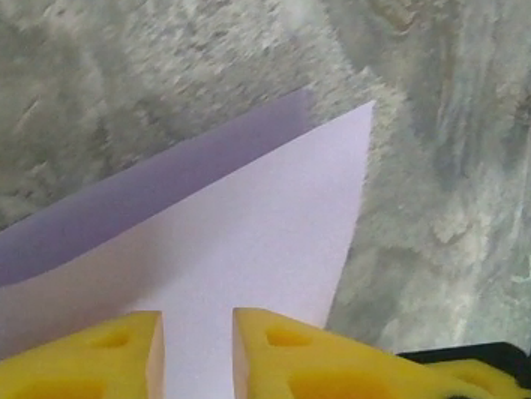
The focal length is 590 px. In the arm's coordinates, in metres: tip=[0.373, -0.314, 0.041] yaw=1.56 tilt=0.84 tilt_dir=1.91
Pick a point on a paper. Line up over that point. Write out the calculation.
Paper: pixel (209, 225)
Where the gripper would land: (104, 293)
Error right in the image ≈ 0.029 m
Error up in the image ≈ 0.006 m
Image right, in the arm's axes = (cos(yaw), sin(yaw)) = (cos(1.56), sin(1.56)) = (0.011, 1.000)
Image up, in the arm's axes = (-sin(yaw), cos(yaw)) = (-1.000, 0.011)
Move = error right × image right + error up × image up = 0.029 × (0.011, 1.000) + 0.006 × (-1.000, 0.011) = (-0.006, 0.029) m
Target = tip + move = (0.373, -0.314) + (-0.006, 0.029) = (0.367, -0.285) m
Length of the move = √((-0.006)² + 0.029²) = 0.030 m
Already lined up (within 0.02 m)? 0.030 ≥ 0.02, so no
